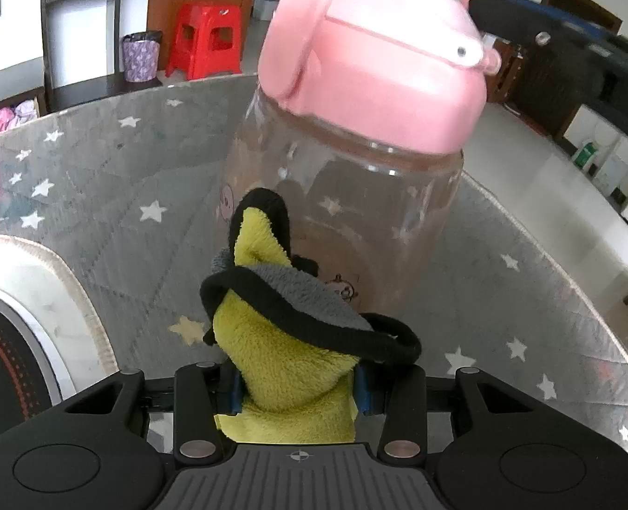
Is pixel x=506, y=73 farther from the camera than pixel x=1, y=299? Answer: yep
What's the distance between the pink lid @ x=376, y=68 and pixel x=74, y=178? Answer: 0.286 m
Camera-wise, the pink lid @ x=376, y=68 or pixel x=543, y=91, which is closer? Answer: the pink lid @ x=376, y=68
